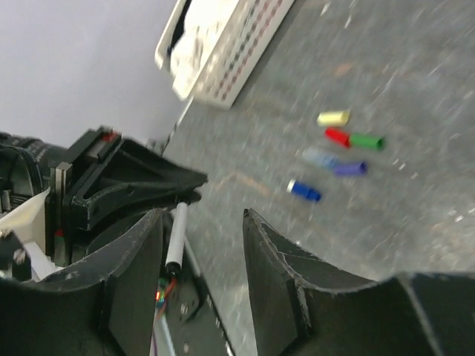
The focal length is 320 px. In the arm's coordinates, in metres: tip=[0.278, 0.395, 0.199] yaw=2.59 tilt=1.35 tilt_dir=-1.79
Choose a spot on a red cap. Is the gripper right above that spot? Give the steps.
Red cap: at (338, 136)
Where the gripper would land: (403, 239)
Error right in the image ~ -0.044 m
Error up in the image ~ 0.106 m
Image right, in the arm's axes = (cos(yaw), sin(yaw)) = (cos(2.59), sin(2.59)) = (-0.852, 0.524)
Image up, in the arm's axes = (-sin(yaw), cos(yaw)) = (-0.524, -0.852)
Move = error right * image right + error up * image up = -0.044 * (-0.852, 0.524) + 0.106 * (-0.524, -0.852) = (-0.018, -0.113) m
New position = tip + move = (0.278, 0.395) + (-0.018, -0.113) = (0.260, 0.282) m
Distance to move = sqrt((-0.018)**2 + (-0.113)**2) = 0.114 m
Lined up (within 0.02 m)? 0.114 >= 0.02, so no
